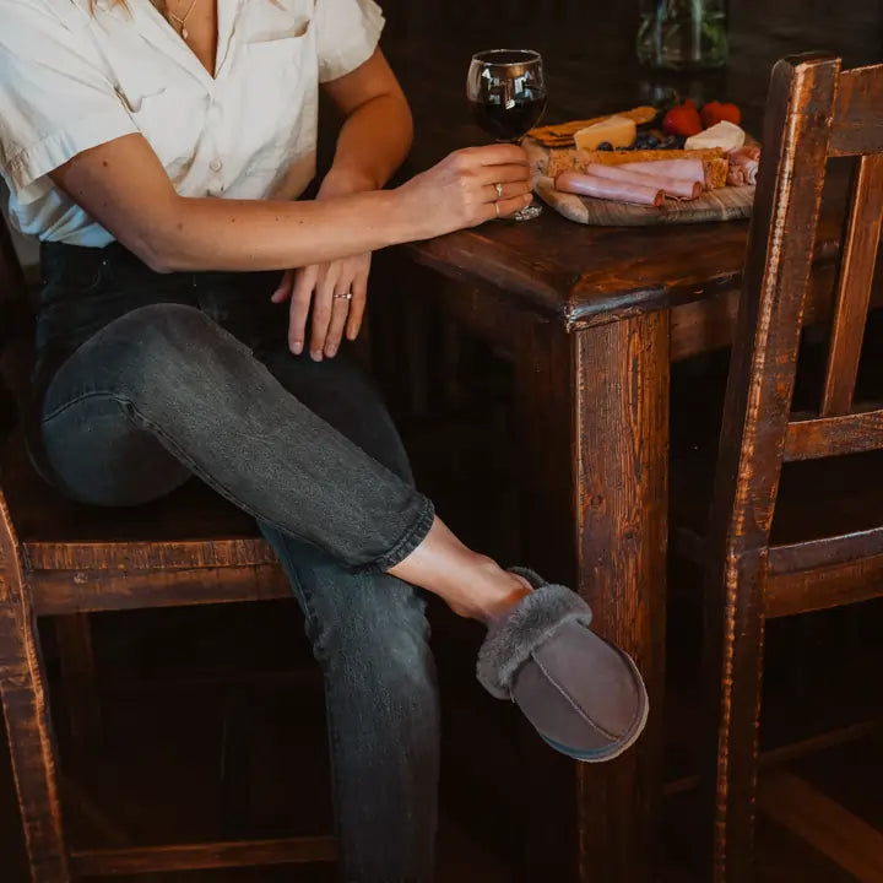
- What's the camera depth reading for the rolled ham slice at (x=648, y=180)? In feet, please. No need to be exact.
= 7
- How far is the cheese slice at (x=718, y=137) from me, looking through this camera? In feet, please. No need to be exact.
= 7
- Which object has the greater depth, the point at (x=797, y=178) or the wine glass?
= wine glass
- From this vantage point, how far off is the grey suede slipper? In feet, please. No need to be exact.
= 6
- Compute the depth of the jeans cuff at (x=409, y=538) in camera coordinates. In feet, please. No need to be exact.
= 6
